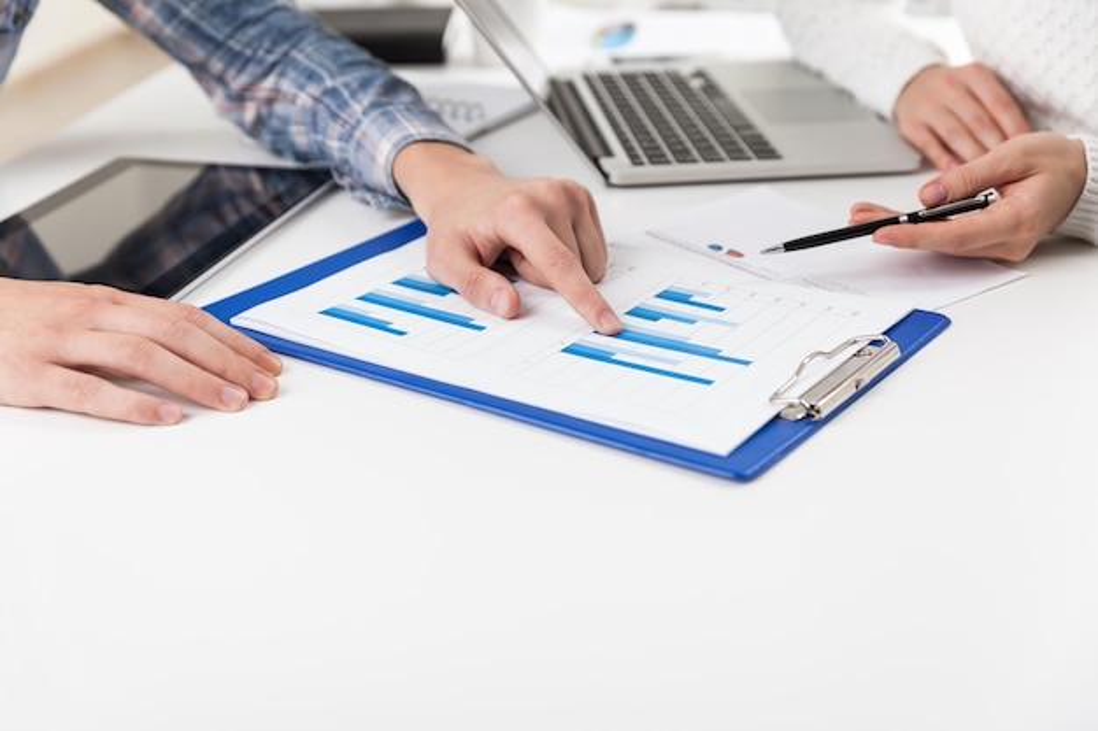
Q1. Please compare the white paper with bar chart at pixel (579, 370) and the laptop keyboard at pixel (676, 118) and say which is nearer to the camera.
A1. the white paper with bar chart

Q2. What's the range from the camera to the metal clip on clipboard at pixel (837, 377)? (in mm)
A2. approx. 819 millimeters

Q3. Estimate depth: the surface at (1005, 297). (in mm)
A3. approx. 921 millimeters

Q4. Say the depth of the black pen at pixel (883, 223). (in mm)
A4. approx. 938 millimeters

